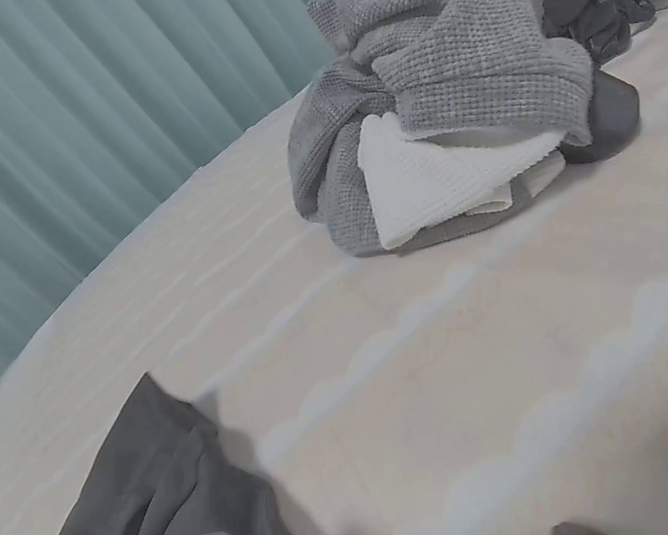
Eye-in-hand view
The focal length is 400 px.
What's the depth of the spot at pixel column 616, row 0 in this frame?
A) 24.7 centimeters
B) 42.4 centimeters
A
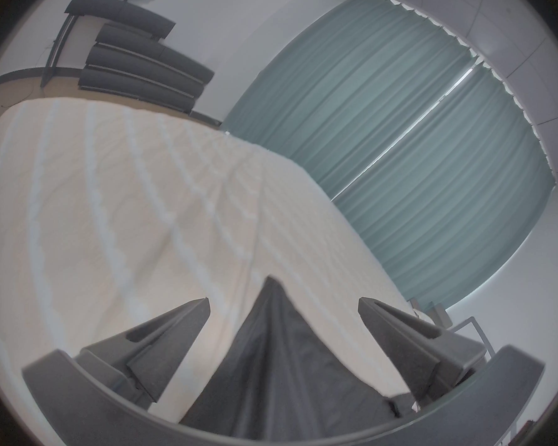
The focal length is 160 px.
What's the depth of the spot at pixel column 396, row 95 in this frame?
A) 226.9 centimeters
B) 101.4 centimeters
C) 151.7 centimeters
B
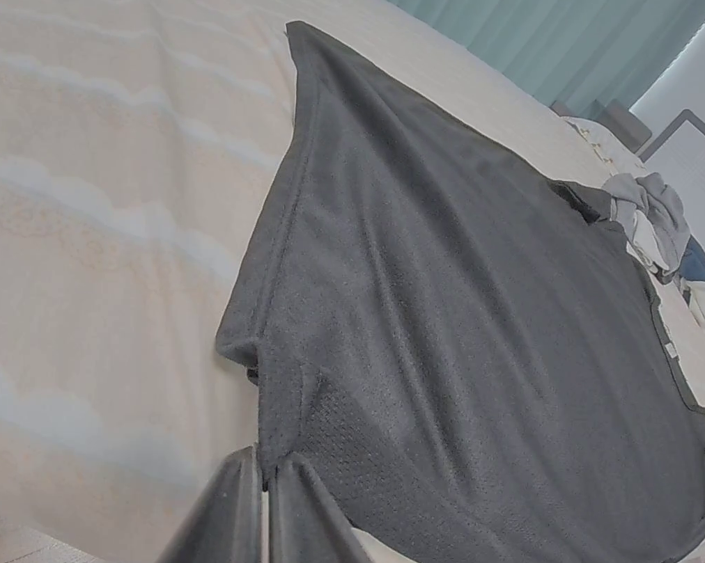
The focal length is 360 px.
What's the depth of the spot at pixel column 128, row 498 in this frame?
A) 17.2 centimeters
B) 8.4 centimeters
B
